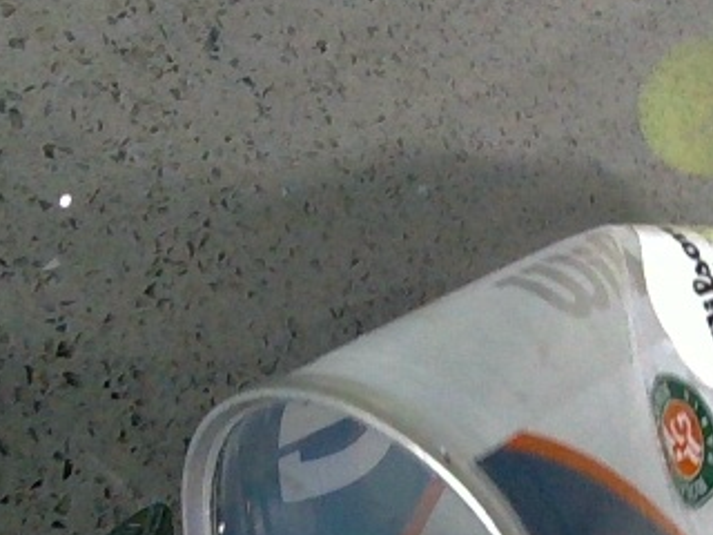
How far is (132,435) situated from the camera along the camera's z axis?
14.9cm

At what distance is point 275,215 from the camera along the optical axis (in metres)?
0.183

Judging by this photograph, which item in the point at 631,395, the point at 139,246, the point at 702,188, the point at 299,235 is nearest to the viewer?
the point at 631,395

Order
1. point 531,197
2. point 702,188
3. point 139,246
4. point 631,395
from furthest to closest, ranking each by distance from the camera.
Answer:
1. point 702,188
2. point 531,197
3. point 139,246
4. point 631,395

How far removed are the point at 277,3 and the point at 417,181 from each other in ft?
0.167

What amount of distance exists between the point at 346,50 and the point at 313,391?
0.117 m

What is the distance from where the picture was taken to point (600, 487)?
12.2cm

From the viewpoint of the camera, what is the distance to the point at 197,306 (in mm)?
164

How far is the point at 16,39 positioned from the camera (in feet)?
0.510

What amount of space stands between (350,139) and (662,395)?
9.3 centimetres

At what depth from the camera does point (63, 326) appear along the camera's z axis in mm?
146

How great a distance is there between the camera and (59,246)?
0.150 meters

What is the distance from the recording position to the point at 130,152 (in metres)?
0.164

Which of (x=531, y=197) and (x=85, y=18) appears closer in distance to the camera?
(x=85, y=18)

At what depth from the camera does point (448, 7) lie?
9.66 inches

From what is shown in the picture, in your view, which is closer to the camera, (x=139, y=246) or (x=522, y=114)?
(x=139, y=246)

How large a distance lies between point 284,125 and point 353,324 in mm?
44

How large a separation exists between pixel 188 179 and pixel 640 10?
230 millimetres

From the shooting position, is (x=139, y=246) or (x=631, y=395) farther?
(x=139, y=246)

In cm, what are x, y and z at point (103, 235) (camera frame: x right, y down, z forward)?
(-4.2, -0.5, 15.6)

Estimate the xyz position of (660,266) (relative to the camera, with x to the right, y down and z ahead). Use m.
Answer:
(0.058, 0.000, 0.167)

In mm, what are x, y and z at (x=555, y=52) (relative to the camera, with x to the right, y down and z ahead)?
(63, -67, 282)

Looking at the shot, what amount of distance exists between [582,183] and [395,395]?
17.8 cm
